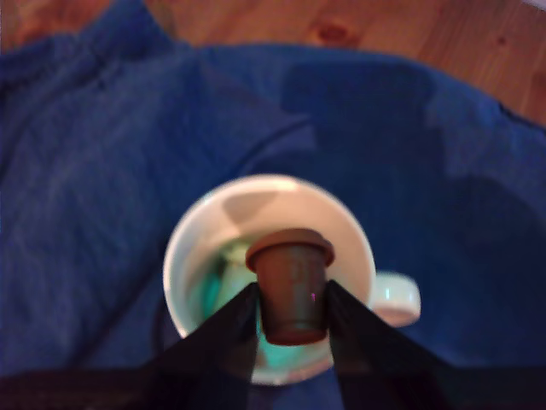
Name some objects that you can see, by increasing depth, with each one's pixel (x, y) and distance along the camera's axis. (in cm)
white mug: [255, 206]; 16.8 cm
blue cloth: [111, 131]; 20.0 cm

